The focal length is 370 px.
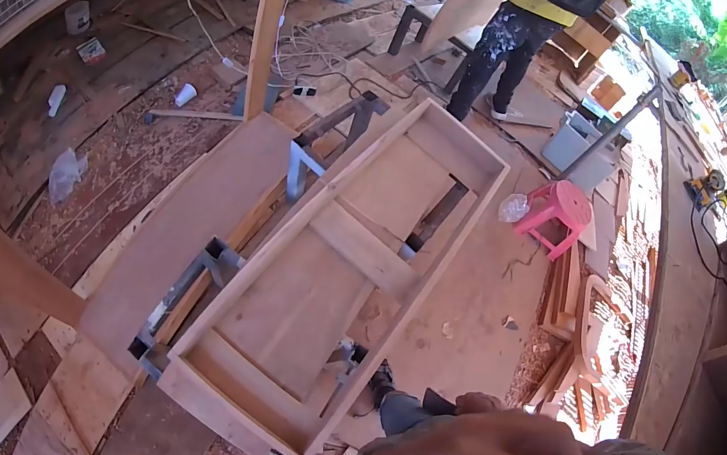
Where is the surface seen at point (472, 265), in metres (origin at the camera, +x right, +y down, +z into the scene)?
(0.461, 0.163, 1.499)

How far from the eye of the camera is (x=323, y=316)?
2.907 feet

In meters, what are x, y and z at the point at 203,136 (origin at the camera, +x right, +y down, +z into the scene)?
(-0.731, -0.409, 1.500)

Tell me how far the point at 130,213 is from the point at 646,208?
127.19 inches

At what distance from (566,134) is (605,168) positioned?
31.1 cm

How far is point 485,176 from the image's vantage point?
3.907 ft

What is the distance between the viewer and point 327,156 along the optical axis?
59.74 inches

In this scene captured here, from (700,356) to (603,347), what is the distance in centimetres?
112.0

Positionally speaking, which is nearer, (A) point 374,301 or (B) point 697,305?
(B) point 697,305

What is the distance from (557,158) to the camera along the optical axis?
1976 millimetres

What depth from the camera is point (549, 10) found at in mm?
1257

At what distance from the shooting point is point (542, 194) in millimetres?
1706

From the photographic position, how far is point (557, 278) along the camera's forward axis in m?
1.588

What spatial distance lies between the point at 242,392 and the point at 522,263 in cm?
132.7

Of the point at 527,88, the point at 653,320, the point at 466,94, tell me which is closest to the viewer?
the point at 653,320

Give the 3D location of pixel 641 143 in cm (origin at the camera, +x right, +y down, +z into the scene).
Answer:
(277.6, -91.0, 283.8)

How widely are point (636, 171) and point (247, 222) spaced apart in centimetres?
296.1

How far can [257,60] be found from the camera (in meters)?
1.147

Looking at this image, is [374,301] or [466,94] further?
[466,94]

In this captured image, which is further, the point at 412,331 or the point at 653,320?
the point at 412,331

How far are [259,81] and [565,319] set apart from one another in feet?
5.380

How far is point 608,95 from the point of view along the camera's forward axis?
2.837 m

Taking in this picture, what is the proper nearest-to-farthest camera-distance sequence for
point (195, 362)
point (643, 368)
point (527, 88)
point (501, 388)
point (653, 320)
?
point (643, 368) → point (653, 320) → point (195, 362) → point (501, 388) → point (527, 88)
